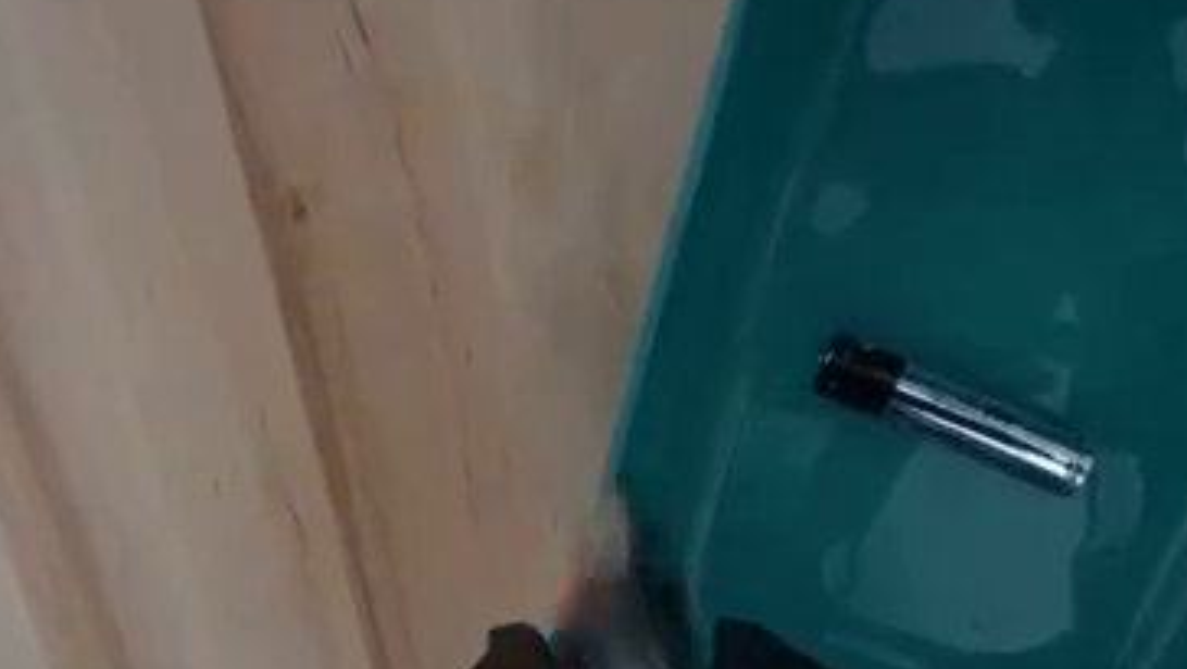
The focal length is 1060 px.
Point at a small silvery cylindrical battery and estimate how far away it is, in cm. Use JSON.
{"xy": [872, 376], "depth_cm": 16.5}
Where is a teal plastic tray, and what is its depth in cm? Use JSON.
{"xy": [1116, 145], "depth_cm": 15.1}
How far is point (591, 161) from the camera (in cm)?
18.0
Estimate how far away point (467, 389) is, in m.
0.20
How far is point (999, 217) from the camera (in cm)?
15.9
